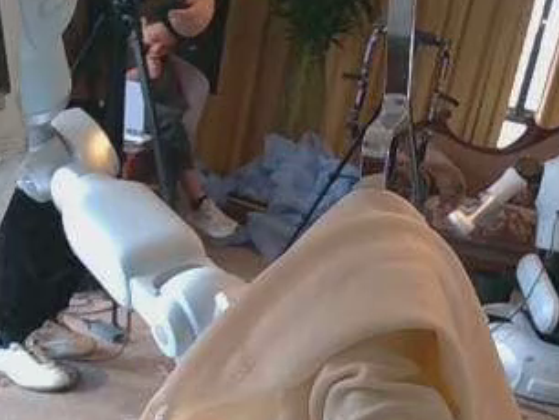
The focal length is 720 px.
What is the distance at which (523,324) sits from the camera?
8.767 feet

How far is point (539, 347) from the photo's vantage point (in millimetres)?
2581

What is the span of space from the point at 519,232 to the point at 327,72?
5.857ft

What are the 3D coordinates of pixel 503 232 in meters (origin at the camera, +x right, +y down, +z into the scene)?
(1.072, 0.109, 3.366)

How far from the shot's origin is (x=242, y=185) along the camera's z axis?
13.730 ft

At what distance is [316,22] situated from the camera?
4.46 m

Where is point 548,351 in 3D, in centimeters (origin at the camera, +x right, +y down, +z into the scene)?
(101.1, 52.8, 257.0)

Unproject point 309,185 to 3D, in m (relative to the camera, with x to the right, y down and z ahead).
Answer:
(0.172, -0.128, 4.002)

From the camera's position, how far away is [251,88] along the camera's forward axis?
4.88 meters

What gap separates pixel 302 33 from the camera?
4518mm

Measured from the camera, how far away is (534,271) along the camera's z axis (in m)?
2.75

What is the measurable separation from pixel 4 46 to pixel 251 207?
351.8cm

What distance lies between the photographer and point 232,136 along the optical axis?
16.186ft

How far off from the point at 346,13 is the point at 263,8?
61.0cm

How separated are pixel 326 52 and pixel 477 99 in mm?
1179

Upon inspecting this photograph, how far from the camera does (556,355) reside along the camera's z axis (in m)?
2.56
